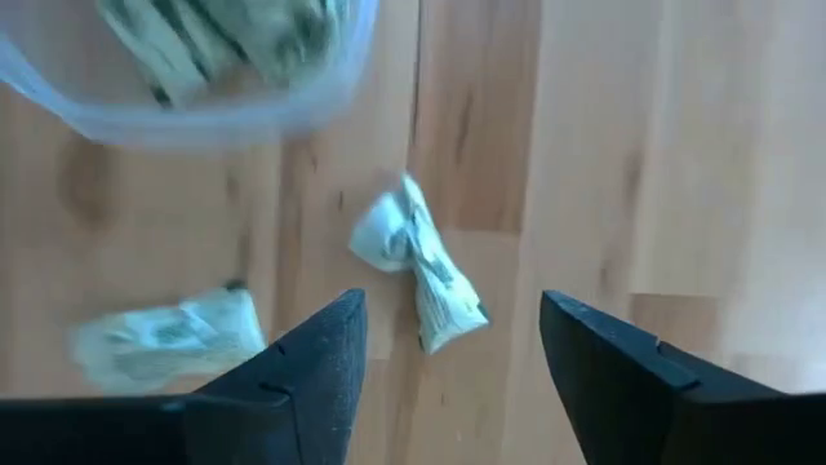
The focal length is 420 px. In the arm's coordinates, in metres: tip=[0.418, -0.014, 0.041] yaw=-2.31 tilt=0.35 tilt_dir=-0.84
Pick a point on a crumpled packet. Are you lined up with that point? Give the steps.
Crumpled packet: at (420, 265)
Going straight down, the gripper lands at: (444, 286)
Error right in the image: about -0.008 m
Error up in the image: about 0.007 m
Image right, in the arm's axes = (cos(yaw), sin(yaw)) = (cos(-2.31), sin(-2.31)) = (-0.674, -0.739)
Image up, in the arm's axes = (-sin(yaw), cos(yaw)) = (0.739, -0.674)
Move = error right * image right + error up * image up = -0.008 * (-0.674, -0.739) + 0.007 * (0.739, -0.674) = (0.011, 0.001) m
New position = tip + move = (0.418, -0.014) + (0.011, 0.001) = (0.429, -0.013) m
Distance to move = sqrt(0.011^2 + 0.001^2) = 0.011 m
Lined up (within 0.02 m)? 0.011 < 0.02, so yes
